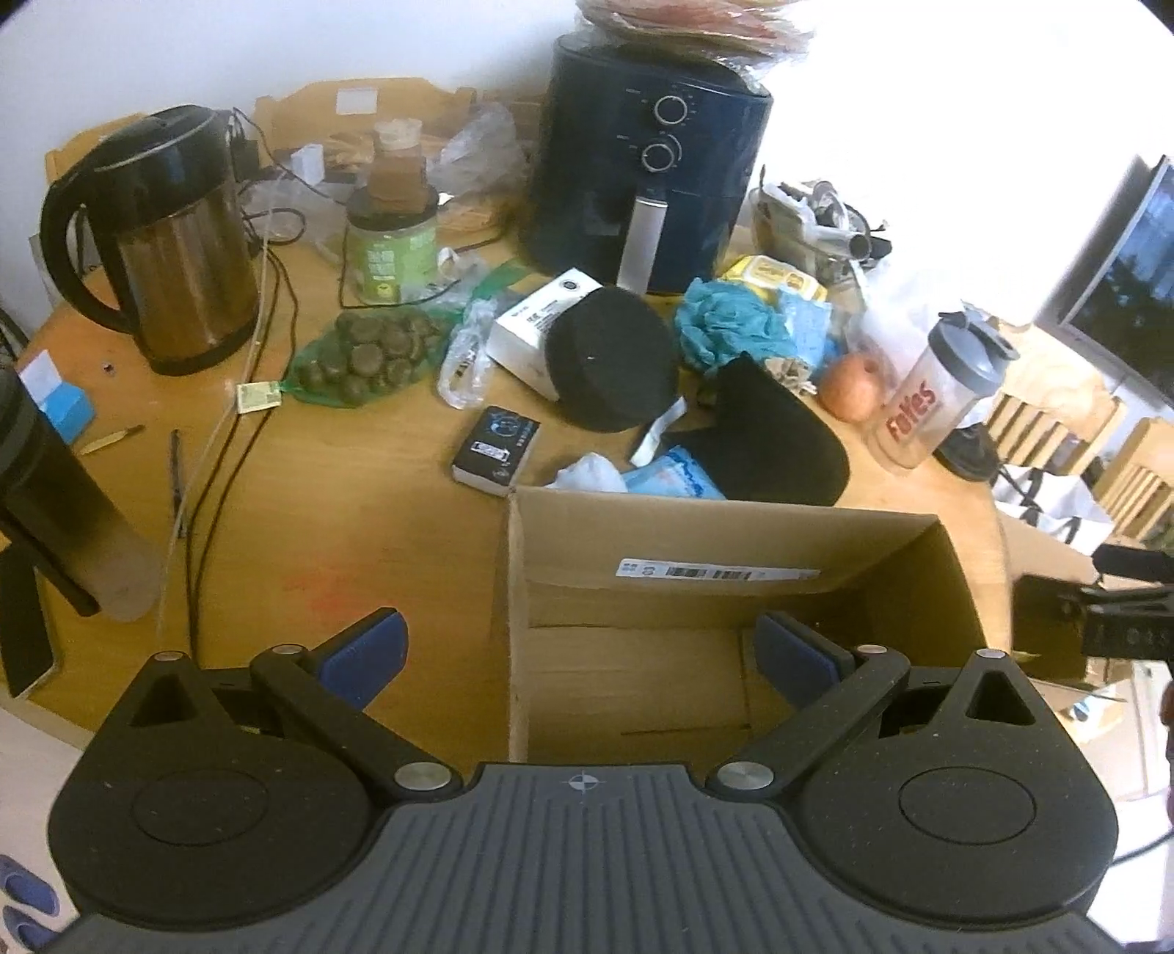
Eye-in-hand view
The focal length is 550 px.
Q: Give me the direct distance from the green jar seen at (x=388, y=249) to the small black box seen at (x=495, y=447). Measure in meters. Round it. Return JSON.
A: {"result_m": 0.25}
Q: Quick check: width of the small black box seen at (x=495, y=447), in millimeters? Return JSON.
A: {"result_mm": 53}
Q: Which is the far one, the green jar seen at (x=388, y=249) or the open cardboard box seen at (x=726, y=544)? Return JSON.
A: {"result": "green jar"}
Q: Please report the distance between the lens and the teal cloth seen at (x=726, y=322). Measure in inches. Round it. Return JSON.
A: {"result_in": 20}
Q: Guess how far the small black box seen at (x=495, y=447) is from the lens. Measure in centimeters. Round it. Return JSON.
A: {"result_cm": 44}
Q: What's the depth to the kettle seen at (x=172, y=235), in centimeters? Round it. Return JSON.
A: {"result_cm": 35}
